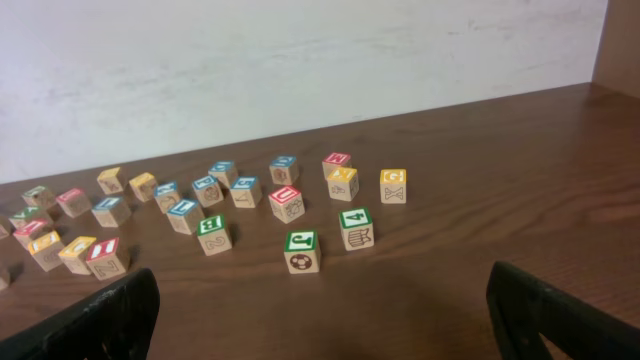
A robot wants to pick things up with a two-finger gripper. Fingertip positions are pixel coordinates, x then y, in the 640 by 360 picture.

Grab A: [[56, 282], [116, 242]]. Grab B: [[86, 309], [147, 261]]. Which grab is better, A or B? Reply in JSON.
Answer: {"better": "A", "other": "misses"}

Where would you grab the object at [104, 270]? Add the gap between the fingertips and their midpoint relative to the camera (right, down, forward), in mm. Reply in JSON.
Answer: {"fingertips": [[57, 278], [140, 243]], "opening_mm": 89, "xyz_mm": [-252, 96, 375]}

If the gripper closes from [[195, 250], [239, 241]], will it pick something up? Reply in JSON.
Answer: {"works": true}

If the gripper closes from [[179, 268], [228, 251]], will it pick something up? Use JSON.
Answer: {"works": false, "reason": "slips"}

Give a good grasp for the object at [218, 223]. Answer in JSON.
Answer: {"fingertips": [[195, 247], [240, 234]]}

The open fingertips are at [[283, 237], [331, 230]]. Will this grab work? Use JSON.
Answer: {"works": false, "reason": "misses"}

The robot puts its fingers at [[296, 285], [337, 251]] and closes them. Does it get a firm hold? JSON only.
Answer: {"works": false, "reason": "slips"}

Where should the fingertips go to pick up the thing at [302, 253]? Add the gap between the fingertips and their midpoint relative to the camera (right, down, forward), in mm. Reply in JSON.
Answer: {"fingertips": [[279, 260], [331, 255]], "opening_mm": 53, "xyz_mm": [-11, 80, 327]}

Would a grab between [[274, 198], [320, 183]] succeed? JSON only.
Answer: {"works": false, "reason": "misses"}

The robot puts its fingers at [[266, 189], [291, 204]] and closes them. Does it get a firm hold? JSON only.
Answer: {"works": false, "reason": "finger_hits_object"}

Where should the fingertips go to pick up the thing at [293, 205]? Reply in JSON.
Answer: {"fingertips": [[271, 221], [305, 200]]}

